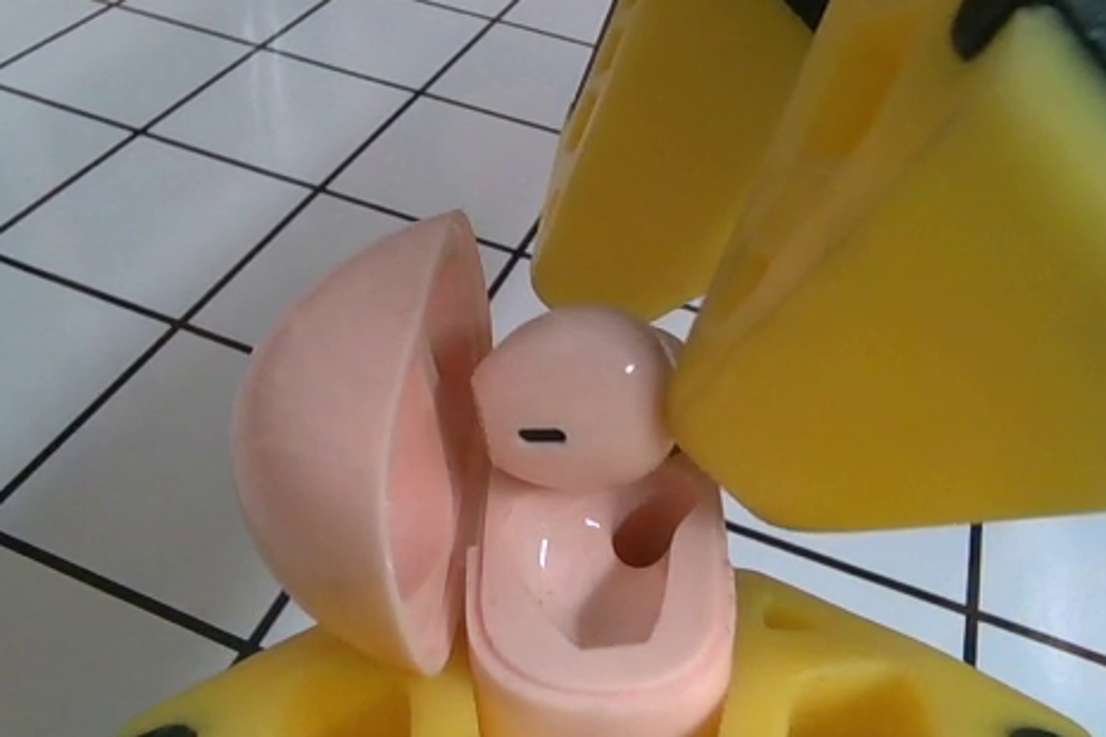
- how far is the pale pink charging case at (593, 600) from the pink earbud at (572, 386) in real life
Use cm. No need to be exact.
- Roughly 2 centimeters.
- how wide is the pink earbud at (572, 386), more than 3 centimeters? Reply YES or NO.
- NO
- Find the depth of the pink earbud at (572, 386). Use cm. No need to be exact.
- Looks like 7 centimeters.
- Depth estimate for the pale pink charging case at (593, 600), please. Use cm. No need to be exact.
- Maybe 8 centimeters.
